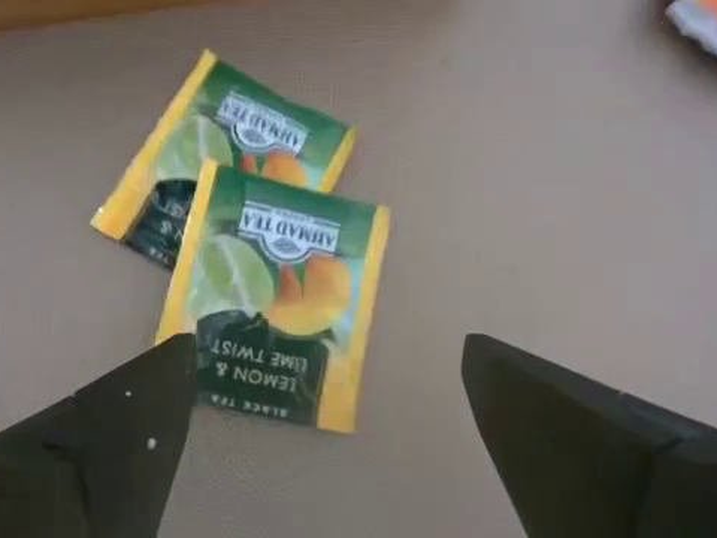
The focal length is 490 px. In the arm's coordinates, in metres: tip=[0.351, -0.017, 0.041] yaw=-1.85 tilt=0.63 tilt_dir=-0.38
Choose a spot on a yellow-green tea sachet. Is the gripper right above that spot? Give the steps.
Yellow-green tea sachet: pixel (271, 296)
Where the gripper would land: (311, 369)
Gap right in the picture ≈ -0.013 m
Gap up in the picture ≈ 0.022 m
Picture right, in the arm's axes = (cos(yaw), sin(yaw)) = (cos(-1.85), sin(-1.85)) = (-0.276, -0.961)
Picture up, in the arm's axes = (-sin(yaw), cos(yaw)) = (0.961, -0.276)
Move = gap right × picture right + gap up × picture up = -0.013 × (-0.276, -0.961) + 0.022 × (0.961, -0.276) = (0.025, 0.006) m
Goal = tip + move = (0.351, -0.017) + (0.025, 0.006) = (0.376, -0.011) m
Length of the move = √(0.025² + 0.006²) = 0.026 m
Lined up (within 0.02 m)? 0.026 ≥ 0.02, so no
